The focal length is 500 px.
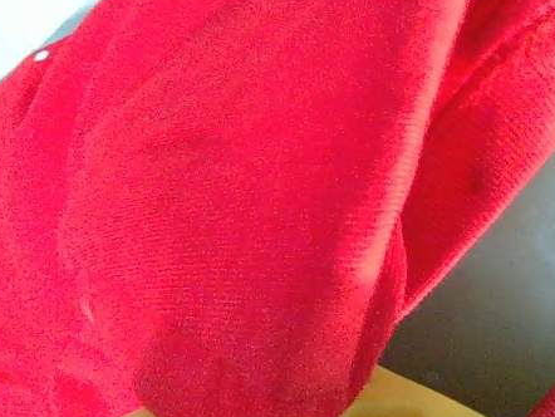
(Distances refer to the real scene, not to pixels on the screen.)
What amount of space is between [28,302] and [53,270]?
0.03m

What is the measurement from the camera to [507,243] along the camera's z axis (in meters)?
0.12

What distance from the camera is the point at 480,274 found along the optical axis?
12.6 cm

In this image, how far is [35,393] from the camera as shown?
0.691 ft

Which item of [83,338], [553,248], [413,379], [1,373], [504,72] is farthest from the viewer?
[1,373]

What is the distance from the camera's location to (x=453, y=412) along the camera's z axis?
69 mm

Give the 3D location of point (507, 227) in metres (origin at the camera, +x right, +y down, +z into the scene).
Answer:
(0.056, 0.005, 0.120)

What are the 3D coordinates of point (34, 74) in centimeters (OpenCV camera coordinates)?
(-8.9, -4.9, 17.9)

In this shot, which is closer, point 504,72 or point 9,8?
point 504,72

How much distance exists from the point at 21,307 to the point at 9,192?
0.155ft

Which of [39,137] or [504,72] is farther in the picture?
[39,137]

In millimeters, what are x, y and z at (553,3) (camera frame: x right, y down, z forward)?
(51, -38, 89)

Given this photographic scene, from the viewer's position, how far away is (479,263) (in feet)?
0.41

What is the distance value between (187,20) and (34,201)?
9.3cm

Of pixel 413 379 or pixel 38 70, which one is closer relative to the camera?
pixel 413 379

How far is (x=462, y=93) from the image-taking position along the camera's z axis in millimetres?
94

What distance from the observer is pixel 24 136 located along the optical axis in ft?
0.57

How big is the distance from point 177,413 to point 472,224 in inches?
2.40

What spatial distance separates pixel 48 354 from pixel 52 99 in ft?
0.33

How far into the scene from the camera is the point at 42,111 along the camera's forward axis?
0.546ft

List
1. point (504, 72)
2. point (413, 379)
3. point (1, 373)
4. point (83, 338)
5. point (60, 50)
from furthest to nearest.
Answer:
point (1, 373) → point (83, 338) → point (60, 50) → point (413, 379) → point (504, 72)

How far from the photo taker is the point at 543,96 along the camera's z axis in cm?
9.1

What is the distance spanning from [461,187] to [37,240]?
151 millimetres
